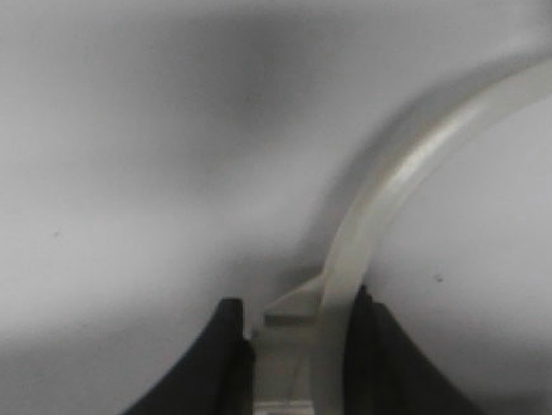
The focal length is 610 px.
- If you measured straight from the point at 234,307 to the point at 113,362 with a ruler, what would you get?
- 3.3 centimetres.
- Could you estimate how far the point at 459,342 is from the camera?
- 14.1 centimetres.
- The point at 526,370 from the point at 443,371, distance?
- 2.0 centimetres.
- The point at 526,370 is how far from the camera?
- 14.4 centimetres.
- Work out how far the point at 443,371 is from the camera's viewpoint.
- 14.2 centimetres.
